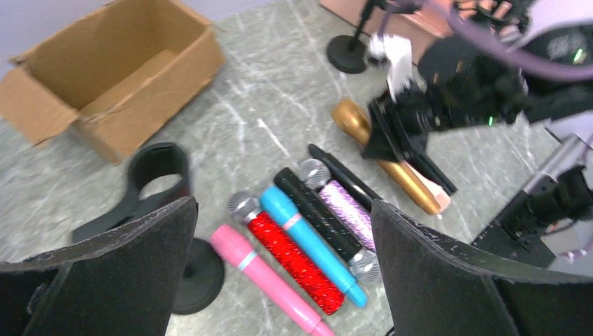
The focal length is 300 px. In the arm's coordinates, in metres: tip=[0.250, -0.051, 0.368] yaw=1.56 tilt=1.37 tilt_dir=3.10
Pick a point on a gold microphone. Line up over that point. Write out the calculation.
Gold microphone: at (354, 120)
Going straight down, the gripper lands at: (252, 284)
Offset right in the image ≈ 0.153 m
Offset up in the image ≈ 0.267 m
Image right, in the arm's axes = (cos(yaw), sin(yaw)) = (cos(1.56), sin(1.56)) = (0.011, 1.000)
Image up, in the arm's axes = (-sin(yaw), cos(yaw)) = (-1.000, 0.011)
Move = offset right × image right + offset up × image up = 0.153 × (0.011, 1.000) + 0.267 × (-1.000, 0.011) = (-0.265, 0.156) m
New position = tip + move = (0.250, -0.051) + (-0.265, 0.156) = (-0.015, 0.105) m
Length of the move = √((-0.265)² + 0.156²) = 0.308 m
Lined up already (within 0.02 m)? 0.308 ≥ 0.02, so no
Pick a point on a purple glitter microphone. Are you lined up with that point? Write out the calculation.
Purple glitter microphone: at (351, 213)
Going straight down, the gripper lands at: (252, 284)
Offset right in the image ≈ 0.155 m
Offset up in the image ≈ 0.117 m
Image right, in the arm's axes = (cos(yaw), sin(yaw)) = (cos(1.56), sin(1.56)) = (0.011, 1.000)
Image up, in the arm's axes = (-sin(yaw), cos(yaw)) = (-1.000, 0.011)
Move = offset right × image right + offset up × image up = 0.155 × (0.011, 1.000) + 0.117 × (-1.000, 0.011) = (-0.115, 0.156) m
New position = tip + move = (0.250, -0.051) + (-0.115, 0.156) = (0.135, 0.105) m
Length of the move = √((-0.115)² + 0.156²) = 0.194 m
Lined up (within 0.02 m)? 0.194 ≥ 0.02, so no
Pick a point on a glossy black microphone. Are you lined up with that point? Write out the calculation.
Glossy black microphone: at (359, 190)
Going straight down, the gripper lands at: (252, 284)
Offset right in the image ≈ 0.173 m
Offset up in the image ≈ 0.161 m
Image right, in the arm's axes = (cos(yaw), sin(yaw)) = (cos(1.56), sin(1.56)) = (0.011, 1.000)
Image up, in the arm's axes = (-sin(yaw), cos(yaw)) = (-1.000, 0.011)
Move = offset right × image right + offset up × image up = 0.173 × (0.011, 1.000) + 0.161 × (-1.000, 0.011) = (-0.159, 0.175) m
New position = tip + move = (0.250, -0.051) + (-0.159, 0.175) = (0.091, 0.124) m
Length of the move = √((-0.159)² + 0.175²) = 0.236 m
Lined up (within 0.02 m)? 0.236 ≥ 0.02, so no
